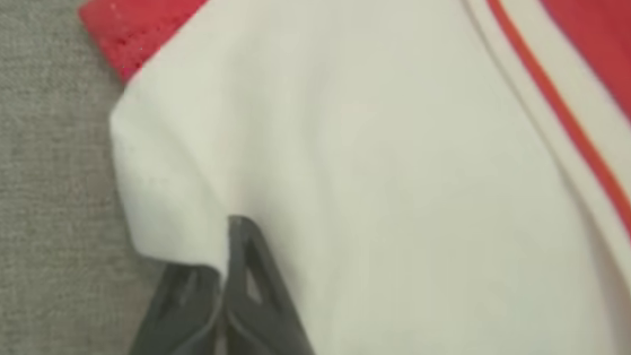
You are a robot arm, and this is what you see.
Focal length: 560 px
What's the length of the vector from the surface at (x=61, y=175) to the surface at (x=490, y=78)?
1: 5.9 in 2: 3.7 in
2

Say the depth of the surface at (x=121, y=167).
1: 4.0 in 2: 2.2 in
1

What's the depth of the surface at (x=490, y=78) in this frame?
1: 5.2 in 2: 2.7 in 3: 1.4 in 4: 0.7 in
1

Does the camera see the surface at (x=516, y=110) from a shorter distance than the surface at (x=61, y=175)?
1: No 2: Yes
1

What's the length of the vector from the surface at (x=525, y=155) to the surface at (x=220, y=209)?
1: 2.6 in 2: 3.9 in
1

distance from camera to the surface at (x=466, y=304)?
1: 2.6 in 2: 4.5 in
2

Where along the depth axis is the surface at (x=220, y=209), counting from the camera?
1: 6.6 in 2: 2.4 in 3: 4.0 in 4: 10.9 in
3

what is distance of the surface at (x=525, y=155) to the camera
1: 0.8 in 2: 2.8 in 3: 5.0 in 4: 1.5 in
3

